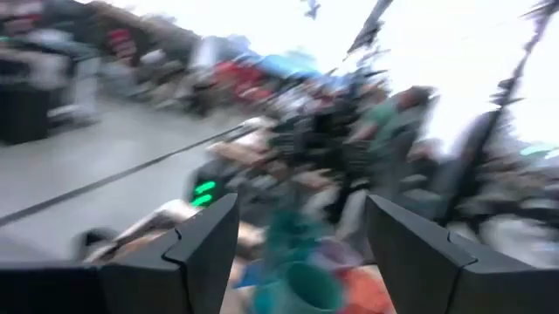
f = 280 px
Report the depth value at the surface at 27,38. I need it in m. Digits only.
3.2
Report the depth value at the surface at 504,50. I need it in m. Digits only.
3.4
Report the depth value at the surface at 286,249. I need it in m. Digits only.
0.4
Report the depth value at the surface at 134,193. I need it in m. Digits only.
2.6
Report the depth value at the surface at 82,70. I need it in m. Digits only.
3.7
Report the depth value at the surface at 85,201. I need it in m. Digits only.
2.3
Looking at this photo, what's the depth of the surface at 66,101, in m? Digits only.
3.7
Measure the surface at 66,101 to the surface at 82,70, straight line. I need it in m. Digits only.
0.5
